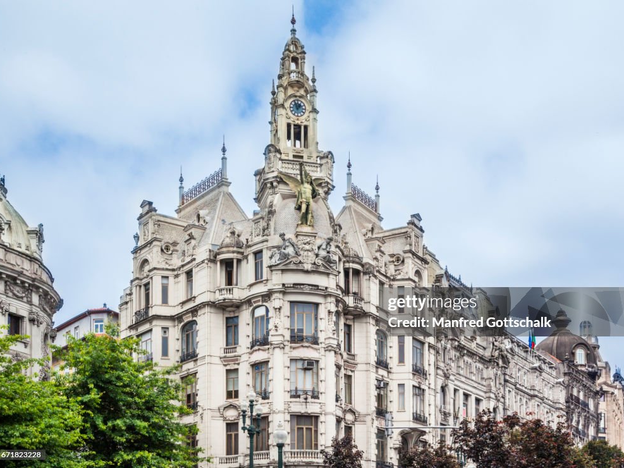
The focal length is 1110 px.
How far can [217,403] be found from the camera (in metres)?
75.0

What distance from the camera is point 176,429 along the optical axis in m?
55.5

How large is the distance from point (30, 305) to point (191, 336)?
18989 mm

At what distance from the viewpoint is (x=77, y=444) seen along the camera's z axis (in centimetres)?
5010

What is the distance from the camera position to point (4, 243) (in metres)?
59.5

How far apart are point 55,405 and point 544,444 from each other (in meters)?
29.9

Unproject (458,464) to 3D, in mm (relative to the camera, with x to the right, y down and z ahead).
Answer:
(8895, 14036, 67597)

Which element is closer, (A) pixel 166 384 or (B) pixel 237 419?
(A) pixel 166 384

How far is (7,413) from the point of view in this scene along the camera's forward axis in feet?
141

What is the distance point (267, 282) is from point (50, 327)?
629 inches

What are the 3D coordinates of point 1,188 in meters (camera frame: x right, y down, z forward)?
(-17.56, -2.59, 62.87)

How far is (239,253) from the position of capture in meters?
76.8

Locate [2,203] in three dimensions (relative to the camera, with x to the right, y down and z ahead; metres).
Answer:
(-17.23, -1.67, 61.80)

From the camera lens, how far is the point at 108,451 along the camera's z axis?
2101 inches

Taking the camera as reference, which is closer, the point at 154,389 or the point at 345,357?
the point at 154,389

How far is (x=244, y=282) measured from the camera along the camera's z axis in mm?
76390

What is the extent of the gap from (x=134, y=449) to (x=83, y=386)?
4.00 meters

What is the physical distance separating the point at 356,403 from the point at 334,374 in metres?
5.36

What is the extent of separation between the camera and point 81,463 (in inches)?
1852

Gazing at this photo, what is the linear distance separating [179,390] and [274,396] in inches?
567
